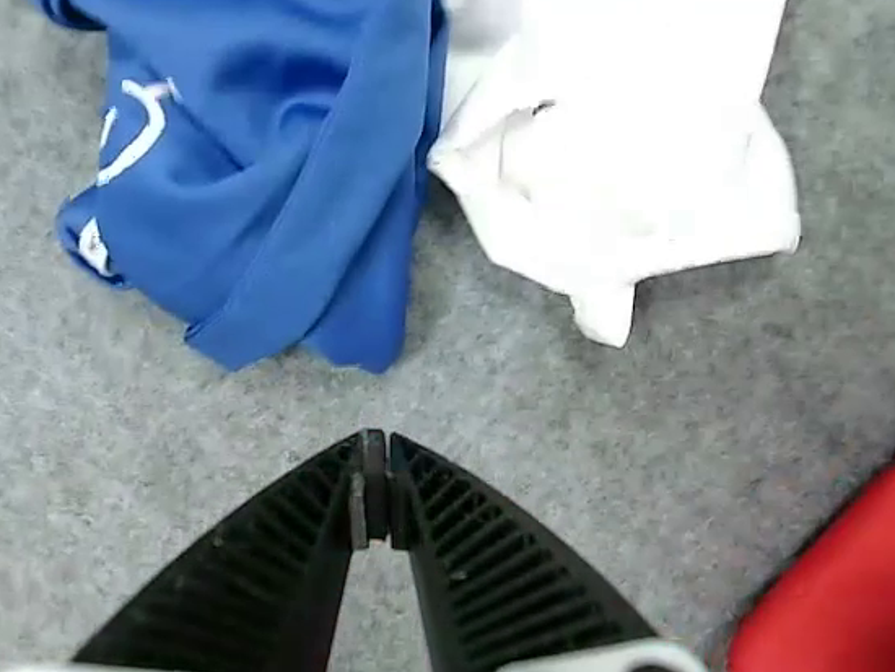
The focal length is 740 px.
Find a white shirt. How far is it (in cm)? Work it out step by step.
Location: (630, 130)
Edges: (433, 148), (786, 148)
Size in pixels = 786 - 433 = 353 px
Actual size ≈ 10.6 cm
Distance from the camera = focal length * actual size / size in pixels = 740 * 10.6 / 353 = 22.2 cm
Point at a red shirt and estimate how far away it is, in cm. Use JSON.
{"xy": [858, 635], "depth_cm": 25.8}
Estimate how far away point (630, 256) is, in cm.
22.4
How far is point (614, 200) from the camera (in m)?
0.219
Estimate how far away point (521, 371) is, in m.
0.252
